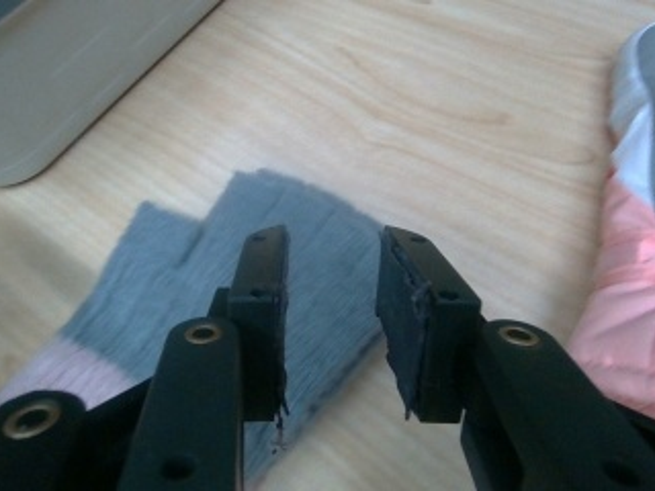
### If I'm looking through this camera, how far away is point x=260, y=303? In millimeters, please.
74 mm

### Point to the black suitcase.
no black suitcase visible

### Identify the one closer to the camera: point x=555, y=230 or point x=379, y=444.
point x=379, y=444

### Give a pixel on the knit glove, and its distance along the optical axis in millimeters.
x=185, y=277, 181 mm

